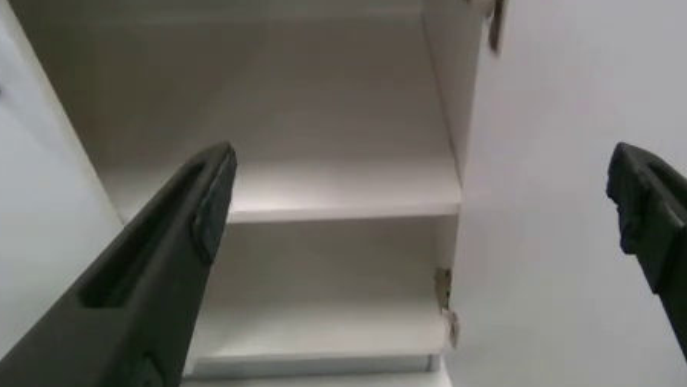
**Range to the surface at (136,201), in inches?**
around 21.9 inches

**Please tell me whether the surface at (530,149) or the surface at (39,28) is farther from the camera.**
the surface at (39,28)

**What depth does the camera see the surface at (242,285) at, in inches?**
around 31.6 inches

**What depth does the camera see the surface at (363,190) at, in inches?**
around 21.4 inches

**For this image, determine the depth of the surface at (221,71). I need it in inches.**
around 29.1 inches

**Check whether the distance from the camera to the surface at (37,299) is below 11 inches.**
no

